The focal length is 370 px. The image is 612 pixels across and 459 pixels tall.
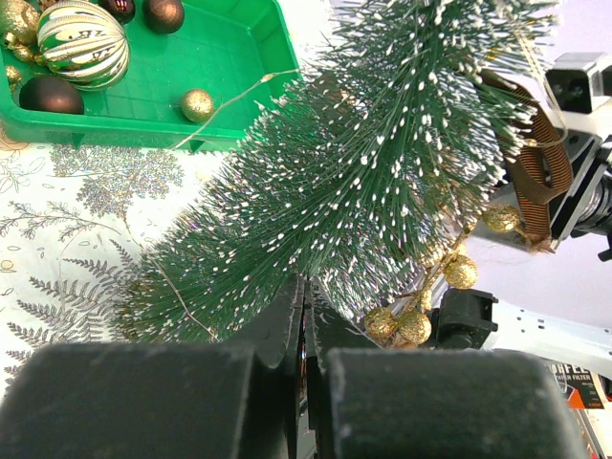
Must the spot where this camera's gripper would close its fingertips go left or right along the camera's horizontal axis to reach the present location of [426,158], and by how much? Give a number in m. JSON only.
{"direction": "right", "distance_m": 0.051}

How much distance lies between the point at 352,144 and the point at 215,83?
40.9 centimetres

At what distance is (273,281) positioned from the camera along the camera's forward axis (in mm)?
179

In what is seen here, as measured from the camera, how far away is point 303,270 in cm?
17.4

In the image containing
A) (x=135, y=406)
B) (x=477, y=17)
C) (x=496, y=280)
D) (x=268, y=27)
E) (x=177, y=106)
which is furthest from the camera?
(x=496, y=280)

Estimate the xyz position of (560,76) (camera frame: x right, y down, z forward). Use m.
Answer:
(0.210, -0.130, 0.305)

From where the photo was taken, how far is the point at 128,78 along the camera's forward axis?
0.414 metres

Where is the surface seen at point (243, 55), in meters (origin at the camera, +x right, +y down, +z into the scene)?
(-0.096, -0.266, 0.557)

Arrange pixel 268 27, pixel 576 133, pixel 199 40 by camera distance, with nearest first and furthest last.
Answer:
pixel 576 133
pixel 199 40
pixel 268 27

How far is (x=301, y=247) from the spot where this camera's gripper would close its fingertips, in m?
0.024

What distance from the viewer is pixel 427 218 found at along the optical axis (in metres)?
0.161

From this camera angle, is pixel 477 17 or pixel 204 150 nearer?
pixel 477 17

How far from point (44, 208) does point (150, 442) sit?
368 millimetres

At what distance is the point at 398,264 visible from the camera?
0.168 meters

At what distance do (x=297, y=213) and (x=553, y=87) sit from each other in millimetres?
286

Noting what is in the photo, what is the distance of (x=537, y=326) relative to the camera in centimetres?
52.5

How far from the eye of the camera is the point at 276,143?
172mm

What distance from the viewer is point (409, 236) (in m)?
0.163

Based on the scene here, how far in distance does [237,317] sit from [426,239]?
0.099 m

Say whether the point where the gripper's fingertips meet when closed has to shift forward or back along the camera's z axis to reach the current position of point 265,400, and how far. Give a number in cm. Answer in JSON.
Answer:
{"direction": "back", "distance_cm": 10.2}

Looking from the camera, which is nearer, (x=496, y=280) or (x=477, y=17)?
(x=477, y=17)

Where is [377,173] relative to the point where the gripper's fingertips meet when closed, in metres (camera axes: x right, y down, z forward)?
(0.031, -0.044, 0.007)

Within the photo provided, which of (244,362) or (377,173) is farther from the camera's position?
(377,173)

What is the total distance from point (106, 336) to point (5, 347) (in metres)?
0.071

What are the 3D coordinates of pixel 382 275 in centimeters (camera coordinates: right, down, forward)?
(3.4, 2.0, 17.0)

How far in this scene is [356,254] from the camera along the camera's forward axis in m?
0.169

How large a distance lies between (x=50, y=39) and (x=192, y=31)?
0.733 ft
